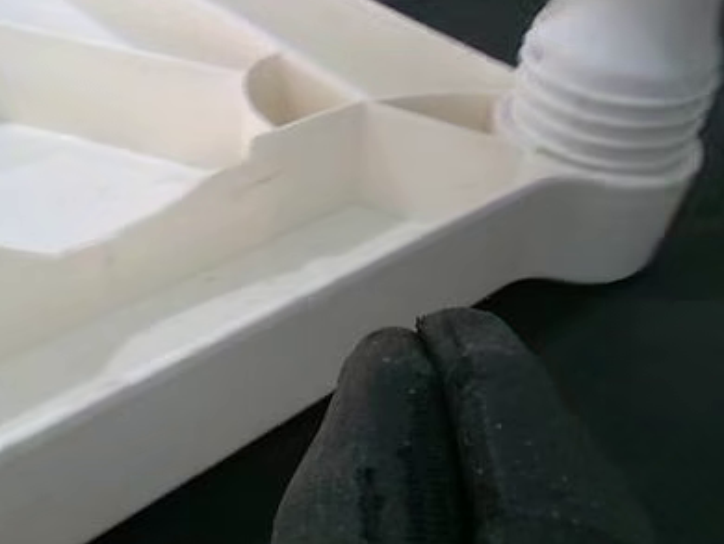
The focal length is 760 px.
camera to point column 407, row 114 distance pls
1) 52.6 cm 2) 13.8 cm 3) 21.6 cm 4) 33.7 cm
3
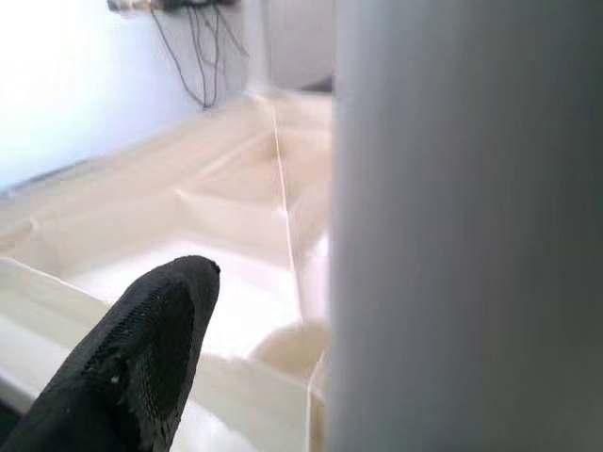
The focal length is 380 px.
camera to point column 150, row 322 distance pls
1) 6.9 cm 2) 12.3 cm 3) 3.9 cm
1
